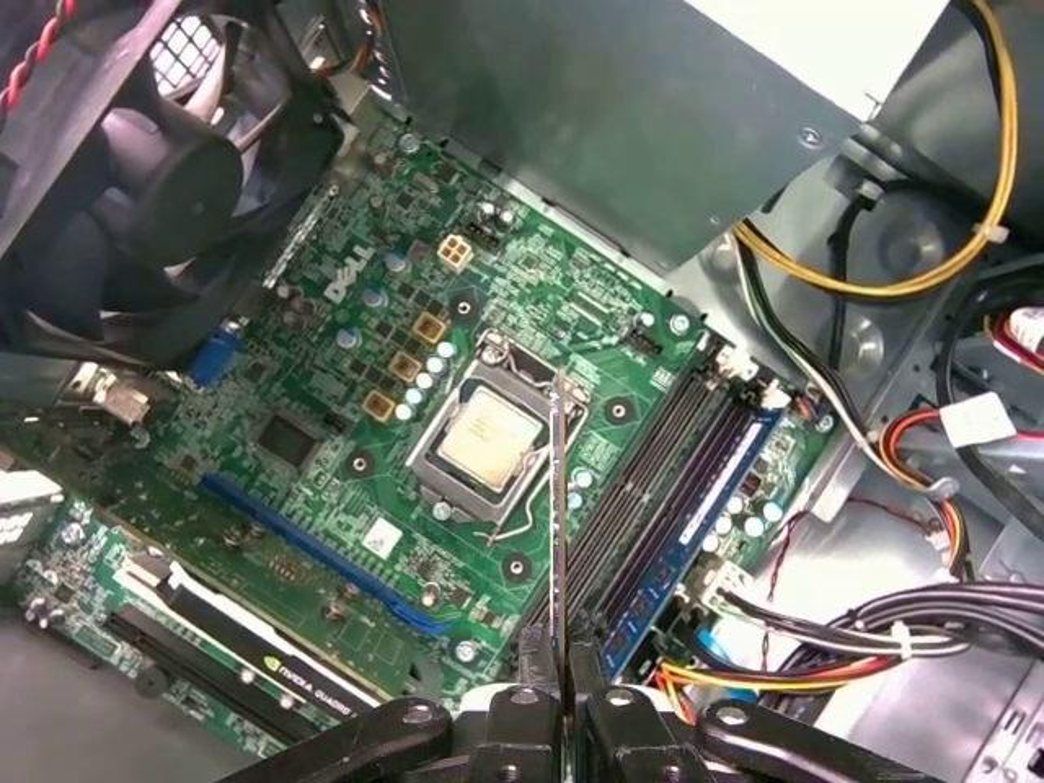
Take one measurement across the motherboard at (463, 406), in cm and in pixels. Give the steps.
Real size: about 19.7 cm
Edge pixels: (216, 644), (616, 260)
Size in the image = sqrt((616 - 216)^2 + (644 - 260)^2) = 554 px
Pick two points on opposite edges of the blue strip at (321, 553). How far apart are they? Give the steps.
Real size: about 10.9 cm
Edge pixels: (205, 476), (441, 633)
Size in the image = sqrt((441 - 205)^2 + (633 - 476)^2) = 283 px
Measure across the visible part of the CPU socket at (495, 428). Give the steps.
Real size: about 6.7 cm
Edge pixels: (450, 503), (538, 359)
Size in the image = sqrt((538 - 450)^2 + (503 - 359)^2) = 169 px
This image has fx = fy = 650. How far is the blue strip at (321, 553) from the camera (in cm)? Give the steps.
Depth = focal length * real size / size in the image = 650 * 10.9 / 283 = 25.0 cm
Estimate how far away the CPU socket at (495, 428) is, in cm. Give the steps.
Depth = focal length * real size / size in the image = 650 * 6.7 / 169 = 25.8 cm
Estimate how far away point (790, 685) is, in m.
0.212
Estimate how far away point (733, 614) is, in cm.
23.5
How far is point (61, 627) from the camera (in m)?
0.252
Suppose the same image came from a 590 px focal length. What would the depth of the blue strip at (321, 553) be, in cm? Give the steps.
Depth = focal length * real size / size in the image = 590 * 10.9 / 283 = 22.7 cm
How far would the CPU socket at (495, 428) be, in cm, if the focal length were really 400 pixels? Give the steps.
Depth = focal length * real size / size in the image = 400 * 6.7 / 169 = 15.9 cm
